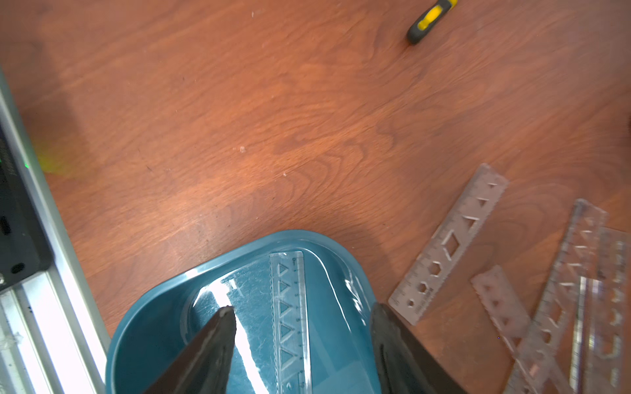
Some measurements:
Q: Scanning the photo from its right edge to its left, does the centre come after or before the small screwdriver near [432, 15]?
A: After
Q: When a scanner sweeps this picture from top to bottom, does it reach the ruler near [434, 263] later than the small screwdriver near [432, 15]?
A: Yes
